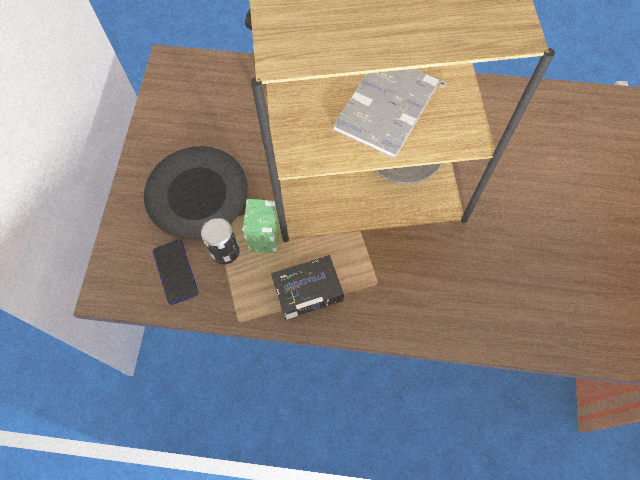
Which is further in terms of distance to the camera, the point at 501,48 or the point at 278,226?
the point at 278,226

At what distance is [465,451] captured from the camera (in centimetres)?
196.3

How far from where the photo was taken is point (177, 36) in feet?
8.791

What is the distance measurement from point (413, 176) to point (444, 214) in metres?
0.120

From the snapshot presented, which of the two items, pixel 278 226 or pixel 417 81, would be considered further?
pixel 278 226

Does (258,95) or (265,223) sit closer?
(258,95)

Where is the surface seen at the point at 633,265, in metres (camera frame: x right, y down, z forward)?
(0.715, 0.058, 1.318)

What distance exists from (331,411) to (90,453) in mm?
1269

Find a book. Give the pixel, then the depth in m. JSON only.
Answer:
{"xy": [386, 108], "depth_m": 1.128}

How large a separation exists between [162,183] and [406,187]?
593 millimetres

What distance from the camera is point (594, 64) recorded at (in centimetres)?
257.7

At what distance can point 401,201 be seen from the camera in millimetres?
1383

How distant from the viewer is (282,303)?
1.241 metres

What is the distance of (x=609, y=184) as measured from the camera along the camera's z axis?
139.9cm

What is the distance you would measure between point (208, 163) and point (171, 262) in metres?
0.269

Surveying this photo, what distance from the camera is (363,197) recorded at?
1.389 meters

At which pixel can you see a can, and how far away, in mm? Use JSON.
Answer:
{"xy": [220, 240], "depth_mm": 1226}

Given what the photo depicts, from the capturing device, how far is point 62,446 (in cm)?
84.9

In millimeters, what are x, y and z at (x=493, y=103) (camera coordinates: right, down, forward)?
(449, -353, 1495)
